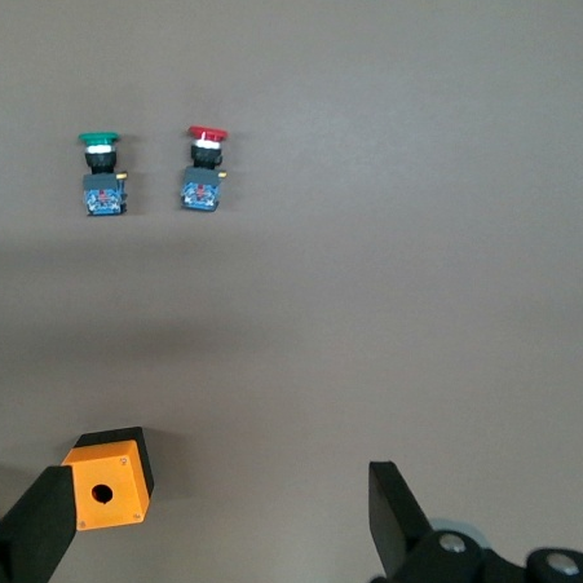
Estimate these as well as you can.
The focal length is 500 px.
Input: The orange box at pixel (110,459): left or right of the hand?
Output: left
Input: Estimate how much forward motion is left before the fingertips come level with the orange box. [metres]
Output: approximately 0.327 m
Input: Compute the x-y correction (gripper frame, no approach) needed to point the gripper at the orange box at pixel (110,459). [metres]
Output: 0.133 m left and 0.150 m down
